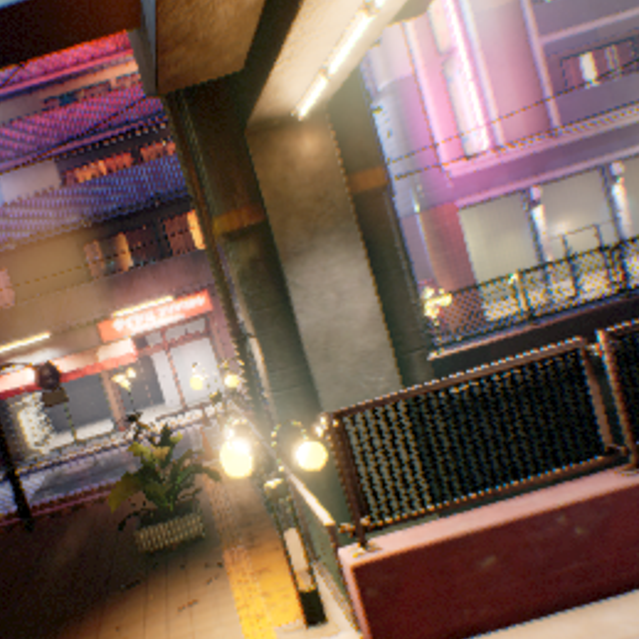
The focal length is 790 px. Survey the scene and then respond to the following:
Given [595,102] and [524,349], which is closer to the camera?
[524,349]

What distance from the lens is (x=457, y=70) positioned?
27.7 m

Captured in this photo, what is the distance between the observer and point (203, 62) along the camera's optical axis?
11799mm

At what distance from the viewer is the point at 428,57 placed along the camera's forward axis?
1148 inches

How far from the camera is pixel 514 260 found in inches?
1489

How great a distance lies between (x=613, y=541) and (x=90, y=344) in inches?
882

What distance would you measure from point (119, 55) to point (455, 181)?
526 inches

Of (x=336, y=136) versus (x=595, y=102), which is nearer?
(x=336, y=136)

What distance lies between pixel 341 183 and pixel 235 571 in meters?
7.60

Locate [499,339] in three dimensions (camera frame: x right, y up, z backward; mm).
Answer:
(3747, -533, -18564)

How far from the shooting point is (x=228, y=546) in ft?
36.4

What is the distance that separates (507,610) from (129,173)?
75.1 feet

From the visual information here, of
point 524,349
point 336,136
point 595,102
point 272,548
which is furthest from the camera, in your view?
point 595,102

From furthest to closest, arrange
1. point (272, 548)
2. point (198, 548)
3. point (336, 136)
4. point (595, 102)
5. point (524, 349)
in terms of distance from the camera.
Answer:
1. point (595, 102)
2. point (524, 349)
3. point (336, 136)
4. point (198, 548)
5. point (272, 548)

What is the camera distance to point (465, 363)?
60.4 feet

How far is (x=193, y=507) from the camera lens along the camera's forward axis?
12008mm

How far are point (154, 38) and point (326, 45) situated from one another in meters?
2.25

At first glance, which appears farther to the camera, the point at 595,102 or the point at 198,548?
the point at 595,102

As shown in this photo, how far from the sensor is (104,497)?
53.9ft

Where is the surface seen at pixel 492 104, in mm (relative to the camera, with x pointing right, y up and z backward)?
(5468, 7134, -29279)

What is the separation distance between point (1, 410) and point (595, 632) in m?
24.1

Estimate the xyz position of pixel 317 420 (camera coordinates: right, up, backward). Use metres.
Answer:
(-0.16, -1.97, -15.19)

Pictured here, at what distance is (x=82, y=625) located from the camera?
9311mm
